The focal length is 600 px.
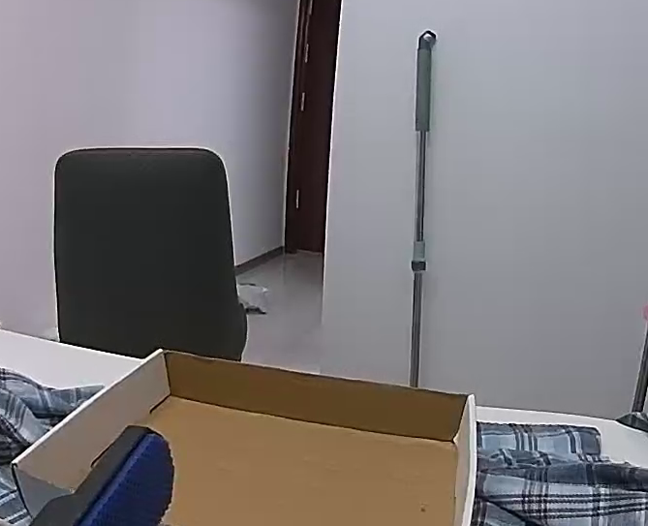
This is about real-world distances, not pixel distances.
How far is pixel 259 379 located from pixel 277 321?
2611 mm

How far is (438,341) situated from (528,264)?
297 millimetres

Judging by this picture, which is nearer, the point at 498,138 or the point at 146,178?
the point at 146,178

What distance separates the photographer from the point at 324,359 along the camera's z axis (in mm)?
1584

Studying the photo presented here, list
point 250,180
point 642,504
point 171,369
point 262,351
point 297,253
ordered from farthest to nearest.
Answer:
1. point 297,253
2. point 250,180
3. point 262,351
4. point 171,369
5. point 642,504

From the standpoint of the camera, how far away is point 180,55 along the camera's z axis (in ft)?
9.46

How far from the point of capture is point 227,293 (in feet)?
4.21

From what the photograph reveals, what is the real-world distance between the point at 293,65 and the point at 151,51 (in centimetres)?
167.0

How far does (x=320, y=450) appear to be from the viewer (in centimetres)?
39.5

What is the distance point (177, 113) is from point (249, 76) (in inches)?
32.05

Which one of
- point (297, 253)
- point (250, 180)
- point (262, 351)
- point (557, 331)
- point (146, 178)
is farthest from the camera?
point (297, 253)

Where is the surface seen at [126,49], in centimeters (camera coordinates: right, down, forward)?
(-92.0, -94.8, 248.1)

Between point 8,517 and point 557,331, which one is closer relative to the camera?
point 8,517

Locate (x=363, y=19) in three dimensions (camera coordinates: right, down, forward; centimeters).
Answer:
(8.4, -59.7, 138.1)

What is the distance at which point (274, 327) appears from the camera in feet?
9.71

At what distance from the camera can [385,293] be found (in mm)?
1488

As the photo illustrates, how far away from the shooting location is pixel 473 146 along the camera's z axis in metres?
1.35

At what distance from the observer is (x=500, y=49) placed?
1281mm

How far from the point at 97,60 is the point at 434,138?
1.65 m

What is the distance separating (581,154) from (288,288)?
2.54 meters

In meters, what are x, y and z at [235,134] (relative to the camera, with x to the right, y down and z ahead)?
(-0.554, -0.784, 3.588)

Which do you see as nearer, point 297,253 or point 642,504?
point 642,504

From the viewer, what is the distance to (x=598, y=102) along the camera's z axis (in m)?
1.22
